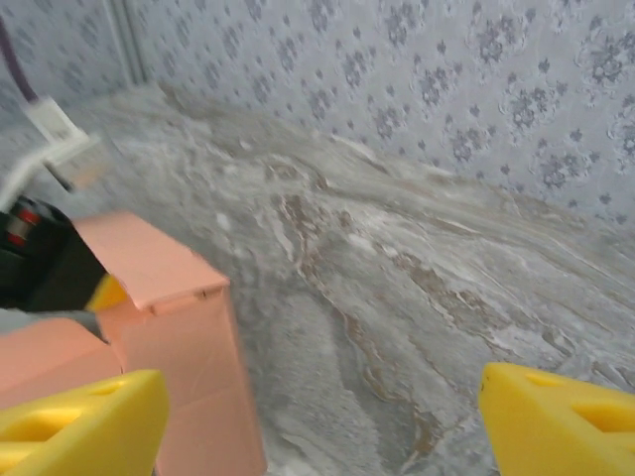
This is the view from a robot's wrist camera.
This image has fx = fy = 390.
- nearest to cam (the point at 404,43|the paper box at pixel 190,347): paper box at pixel 190,347
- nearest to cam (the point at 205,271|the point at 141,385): point at 141,385
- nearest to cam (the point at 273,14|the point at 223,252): point at 223,252
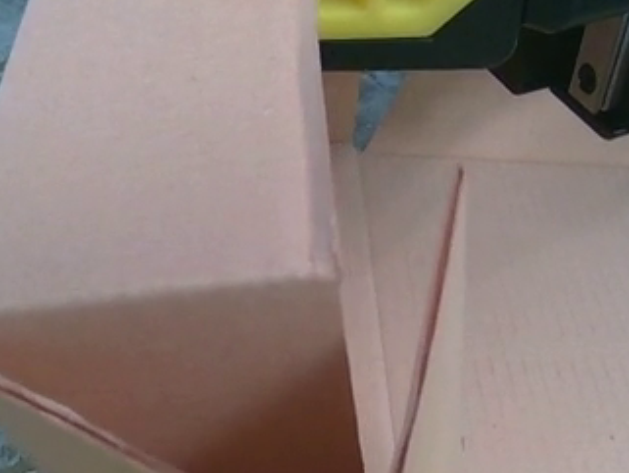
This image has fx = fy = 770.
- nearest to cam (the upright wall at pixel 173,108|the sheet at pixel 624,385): upright wall
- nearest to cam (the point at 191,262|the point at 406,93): point at 191,262
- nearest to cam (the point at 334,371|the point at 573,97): point at 334,371
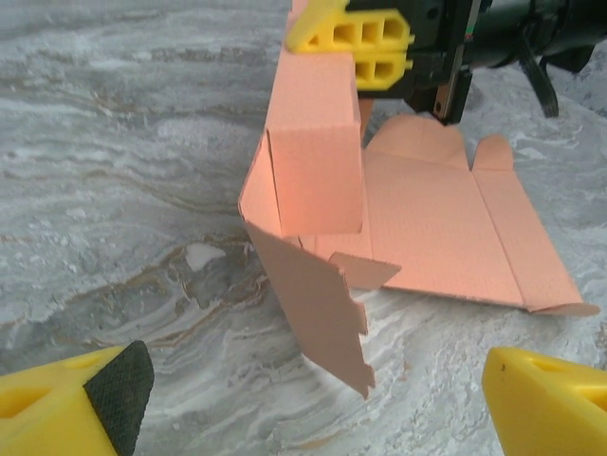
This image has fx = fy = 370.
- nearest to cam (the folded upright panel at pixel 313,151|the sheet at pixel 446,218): folded upright panel
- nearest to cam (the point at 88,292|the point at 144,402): point at 144,402
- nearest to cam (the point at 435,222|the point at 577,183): point at 435,222
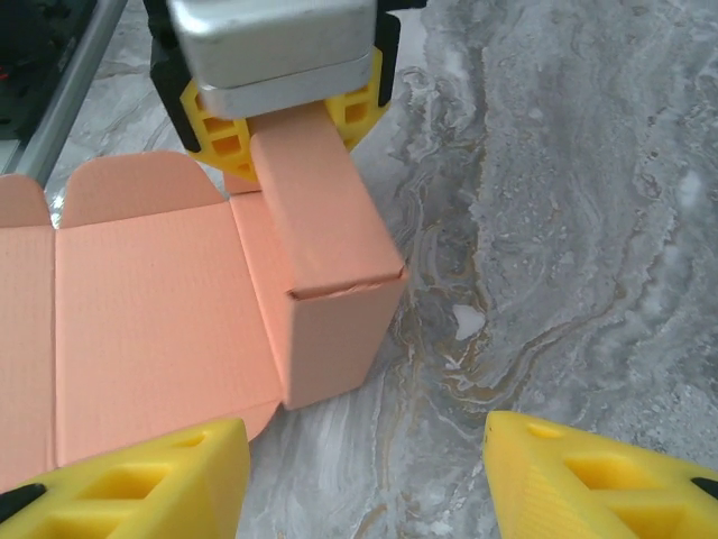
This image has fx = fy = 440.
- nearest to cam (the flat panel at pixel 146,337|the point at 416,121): flat panel at pixel 146,337
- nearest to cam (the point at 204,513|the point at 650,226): point at 204,513
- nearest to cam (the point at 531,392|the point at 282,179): point at 282,179
